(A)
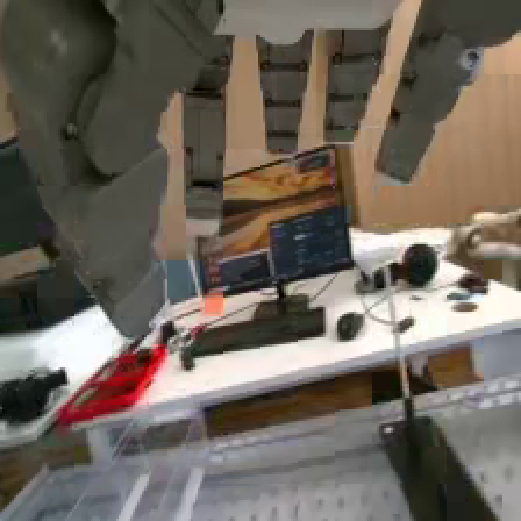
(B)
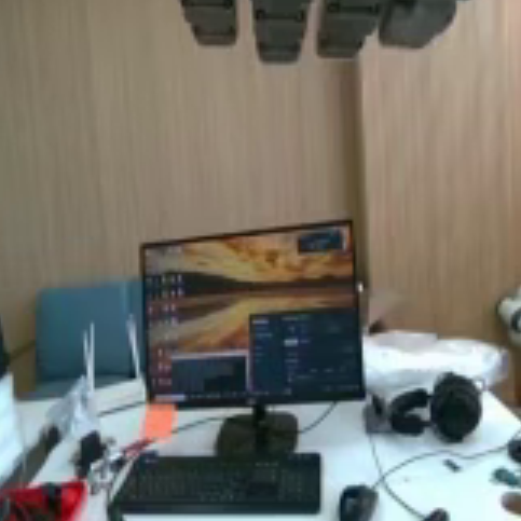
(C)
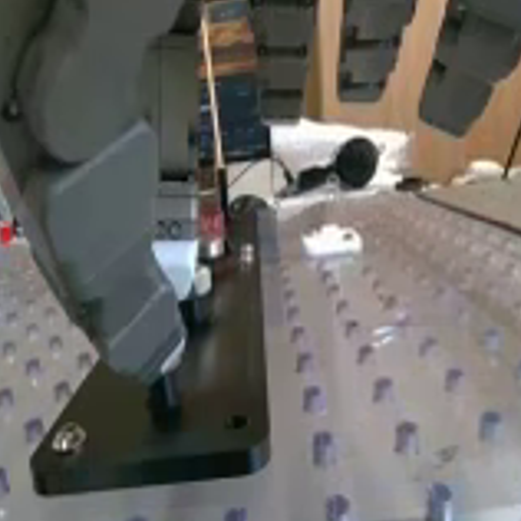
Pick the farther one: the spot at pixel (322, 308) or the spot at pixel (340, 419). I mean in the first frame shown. the spot at pixel (322, 308)
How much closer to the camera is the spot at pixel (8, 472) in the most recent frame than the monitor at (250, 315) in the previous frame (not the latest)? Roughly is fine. 95 cm
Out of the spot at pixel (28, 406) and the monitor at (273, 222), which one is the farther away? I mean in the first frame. the monitor at (273, 222)
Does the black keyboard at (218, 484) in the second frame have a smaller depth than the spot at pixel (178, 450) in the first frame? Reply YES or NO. NO
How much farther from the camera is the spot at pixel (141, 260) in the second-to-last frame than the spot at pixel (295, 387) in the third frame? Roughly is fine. 96 cm
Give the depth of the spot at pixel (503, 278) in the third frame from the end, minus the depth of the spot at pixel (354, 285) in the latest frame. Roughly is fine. 206 cm
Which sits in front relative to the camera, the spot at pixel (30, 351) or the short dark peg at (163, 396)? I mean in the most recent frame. the short dark peg at (163, 396)
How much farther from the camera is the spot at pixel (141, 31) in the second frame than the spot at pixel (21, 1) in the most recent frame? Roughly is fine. 256 cm
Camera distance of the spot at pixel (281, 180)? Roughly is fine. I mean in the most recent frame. approximately 132 cm
